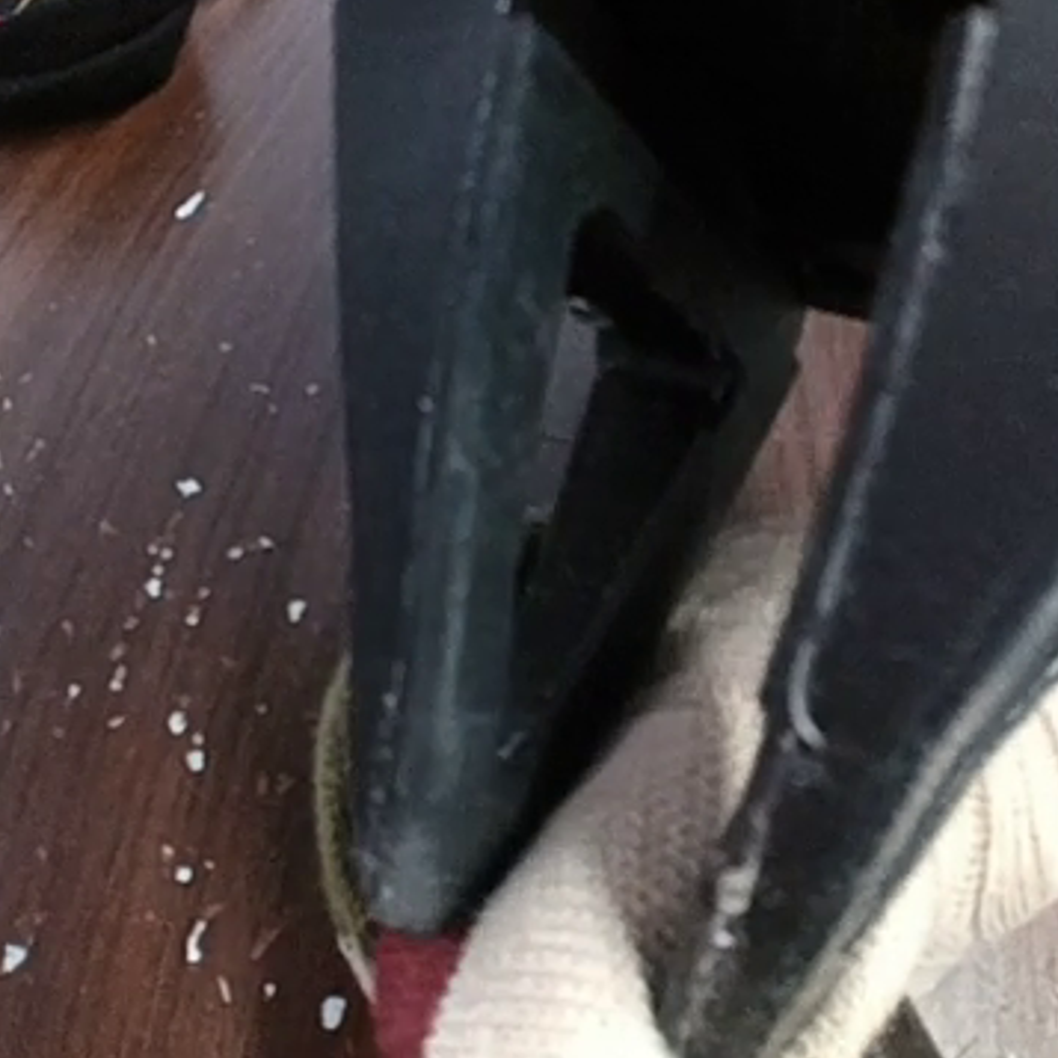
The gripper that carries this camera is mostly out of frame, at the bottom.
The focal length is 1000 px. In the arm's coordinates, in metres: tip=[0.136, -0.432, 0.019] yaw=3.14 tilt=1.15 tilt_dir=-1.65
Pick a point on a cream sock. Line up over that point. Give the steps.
Cream sock: at (534, 1047)
Going straight down, the gripper lands at: (660, 1009)
Error right in the image ≈ -0.014 m
Error up in the image ≈ -0.012 m
Image right, in the arm's axes = (cos(yaw), sin(yaw)) = (cos(3.14), sin(3.14)) = (-1.000, 0.002)
Image up, in the arm's axes = (-sin(yaw), cos(yaw)) = (-0.002, -1.000)
Move = error right * image right + error up * image up = -0.014 * (-1.000, 0.002) + (-0.012) * (-0.002, -1.000) = (0.014, 0.012) m
Goal = tip + move = (0.136, -0.432) + (0.014, 0.012) = (0.150, -0.420) m
Length of the move = sqrt(0.014^2 + 0.012^2) = 0.018 m
Already lined up (within 0.02 m)? 0.018 < 0.02, so yes
